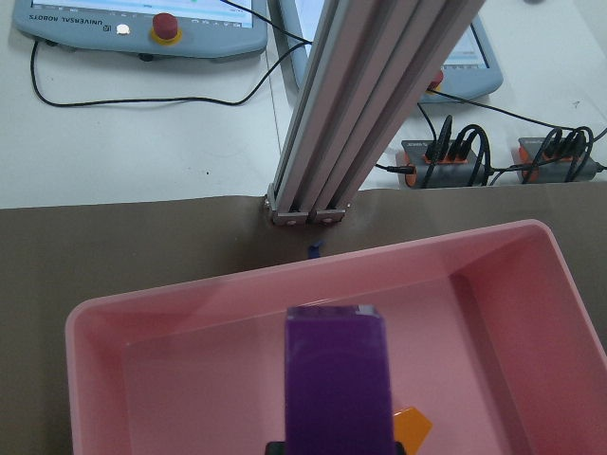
what depth is point x=456, y=401 at About 0.360 meters from the camera.
How far into the scene is point x=56, y=36, counting from the camera? 0.510 meters or so.
what is distance between point x=216, y=110 and point x=456, y=401 That's roughly 0.416 meters.
What's the range from the camera to point x=190, y=161? It's 0.516 meters away.
Distance of point x=413, y=40 relative to point x=219, y=271? About 0.235 meters apart.
distance from point x=190, y=161 to point x=56, y=36? It comes to 0.212 meters.
